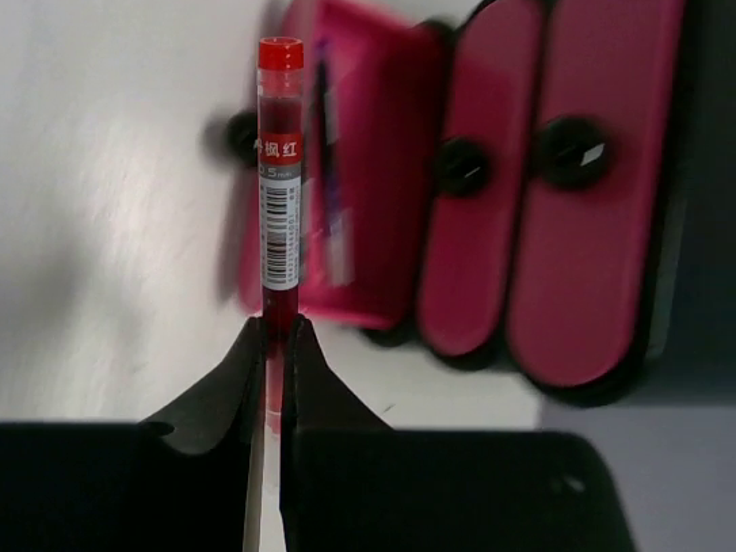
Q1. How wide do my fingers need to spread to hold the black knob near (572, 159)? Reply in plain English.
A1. The width of the black knob near (572, 159) is 2.6 centimetres.

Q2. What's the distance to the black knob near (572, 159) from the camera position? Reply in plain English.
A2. The depth at the black knob near (572, 159) is 19.9 centimetres.

